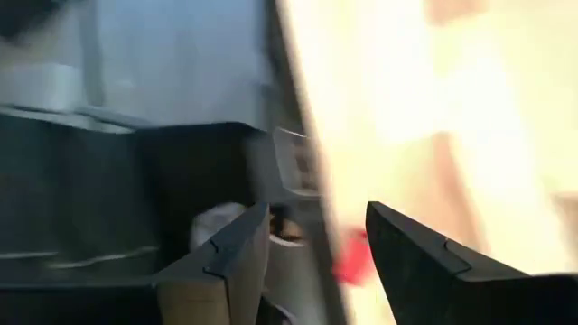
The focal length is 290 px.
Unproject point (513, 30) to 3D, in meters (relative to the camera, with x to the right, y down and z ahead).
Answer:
(0.135, -0.082, 0.179)

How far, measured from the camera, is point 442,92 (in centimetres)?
19.5

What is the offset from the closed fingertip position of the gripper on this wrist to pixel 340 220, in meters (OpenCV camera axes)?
(0.024, 0.025, 0.111)

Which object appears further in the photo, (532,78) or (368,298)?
(368,298)

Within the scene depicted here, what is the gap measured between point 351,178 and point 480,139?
0.087 metres

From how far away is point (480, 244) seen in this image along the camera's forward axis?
0.180m

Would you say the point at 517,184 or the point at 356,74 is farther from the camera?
the point at 356,74

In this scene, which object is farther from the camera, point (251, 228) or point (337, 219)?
point (337, 219)

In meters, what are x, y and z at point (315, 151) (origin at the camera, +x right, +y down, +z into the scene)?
(0.016, -0.009, 0.232)

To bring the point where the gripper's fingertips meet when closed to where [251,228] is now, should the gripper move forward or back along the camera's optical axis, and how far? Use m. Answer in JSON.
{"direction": "back", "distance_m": 0.028}

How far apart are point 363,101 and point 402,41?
0.162 feet

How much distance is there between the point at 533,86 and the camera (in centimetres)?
17.3

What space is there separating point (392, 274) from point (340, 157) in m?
0.143

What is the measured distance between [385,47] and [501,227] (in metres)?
0.142

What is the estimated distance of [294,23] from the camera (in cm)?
24.8

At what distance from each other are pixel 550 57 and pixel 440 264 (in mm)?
181

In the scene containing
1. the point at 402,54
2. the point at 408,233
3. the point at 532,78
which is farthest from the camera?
the point at 402,54

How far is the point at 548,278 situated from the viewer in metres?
0.039

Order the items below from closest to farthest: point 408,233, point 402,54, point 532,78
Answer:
point 408,233
point 532,78
point 402,54

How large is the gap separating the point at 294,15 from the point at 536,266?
0.809 ft

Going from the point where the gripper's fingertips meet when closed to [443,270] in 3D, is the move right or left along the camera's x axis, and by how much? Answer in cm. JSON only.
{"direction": "right", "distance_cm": 2.1}

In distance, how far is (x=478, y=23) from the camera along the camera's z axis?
0.187m

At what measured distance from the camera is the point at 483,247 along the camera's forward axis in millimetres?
179

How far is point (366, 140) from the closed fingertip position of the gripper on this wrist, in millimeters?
119

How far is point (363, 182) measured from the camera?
0.704 feet

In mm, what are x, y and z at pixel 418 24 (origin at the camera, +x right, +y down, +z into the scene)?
(87, -97, 204)

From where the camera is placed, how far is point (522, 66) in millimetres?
176
